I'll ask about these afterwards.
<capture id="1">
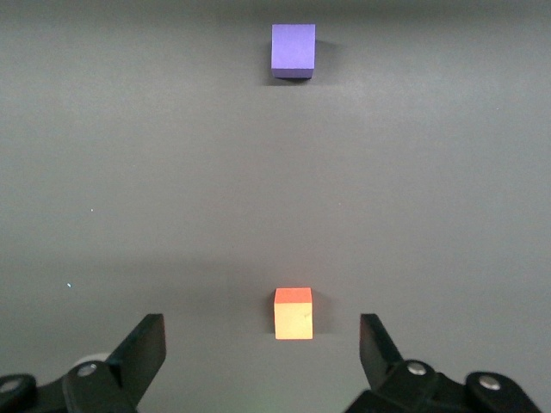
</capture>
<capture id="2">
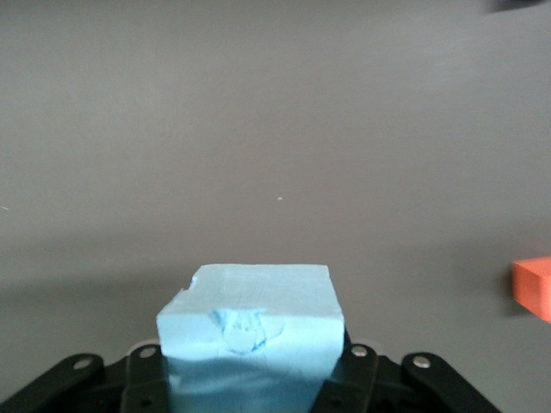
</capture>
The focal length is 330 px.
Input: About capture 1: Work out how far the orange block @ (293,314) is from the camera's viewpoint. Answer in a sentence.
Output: It's 52.7 cm away.
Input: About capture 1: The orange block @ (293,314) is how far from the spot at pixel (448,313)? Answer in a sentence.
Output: It's about 27.5 cm.
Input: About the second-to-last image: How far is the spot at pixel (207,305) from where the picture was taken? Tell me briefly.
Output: Estimated at 59.4 cm.
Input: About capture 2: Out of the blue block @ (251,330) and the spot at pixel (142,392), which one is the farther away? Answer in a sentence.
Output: My answer is the blue block @ (251,330).
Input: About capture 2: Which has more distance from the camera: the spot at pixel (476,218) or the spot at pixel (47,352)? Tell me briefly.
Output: The spot at pixel (47,352), I'd say.
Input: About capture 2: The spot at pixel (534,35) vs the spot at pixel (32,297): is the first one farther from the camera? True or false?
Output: False.
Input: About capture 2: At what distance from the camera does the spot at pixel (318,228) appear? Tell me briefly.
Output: 48.3 cm.
